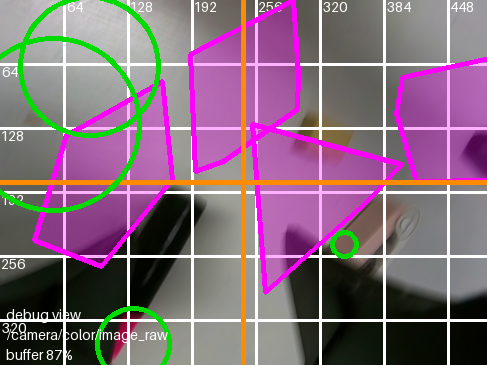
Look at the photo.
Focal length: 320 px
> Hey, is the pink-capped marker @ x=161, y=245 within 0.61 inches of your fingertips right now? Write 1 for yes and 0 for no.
0
